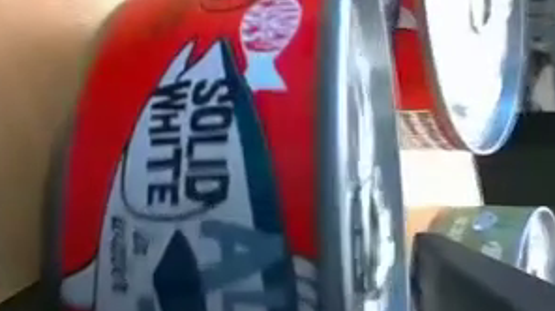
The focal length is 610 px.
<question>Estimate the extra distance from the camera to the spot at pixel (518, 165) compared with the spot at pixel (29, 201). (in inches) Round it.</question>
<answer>Along the optical axis, the spot at pixel (518, 165) is offset behind the spot at pixel (29, 201) by 126 inches.</answer>
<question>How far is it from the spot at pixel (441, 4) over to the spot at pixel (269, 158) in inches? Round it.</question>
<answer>Measured point to point, the spot at pixel (441, 4) and the spot at pixel (269, 158) are 4 inches apart.</answer>
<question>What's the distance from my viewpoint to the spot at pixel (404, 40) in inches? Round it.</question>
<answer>Relative to the camera, the spot at pixel (404, 40) sits at a depth of 6 inches.</answer>
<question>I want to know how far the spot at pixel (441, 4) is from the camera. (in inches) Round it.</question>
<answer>The spot at pixel (441, 4) has a depth from the camera of 6 inches.</answer>
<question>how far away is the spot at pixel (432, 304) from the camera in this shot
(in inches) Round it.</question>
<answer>The camera's distance to the spot at pixel (432, 304) comes out to 4 inches.</answer>
